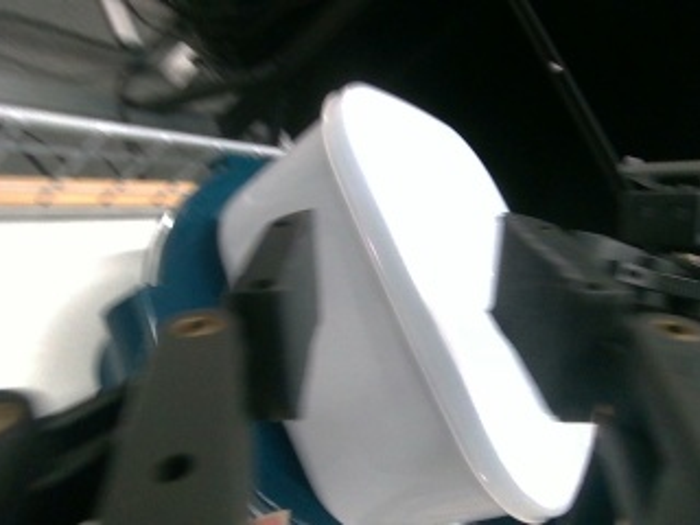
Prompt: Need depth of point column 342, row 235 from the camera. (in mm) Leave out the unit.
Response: 171

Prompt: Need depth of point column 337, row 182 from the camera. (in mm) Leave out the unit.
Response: 171

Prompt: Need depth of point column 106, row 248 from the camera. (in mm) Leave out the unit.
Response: 417

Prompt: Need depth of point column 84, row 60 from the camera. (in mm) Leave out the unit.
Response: 1750

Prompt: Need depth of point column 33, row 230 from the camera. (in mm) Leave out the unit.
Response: 376

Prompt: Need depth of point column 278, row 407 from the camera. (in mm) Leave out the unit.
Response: 88

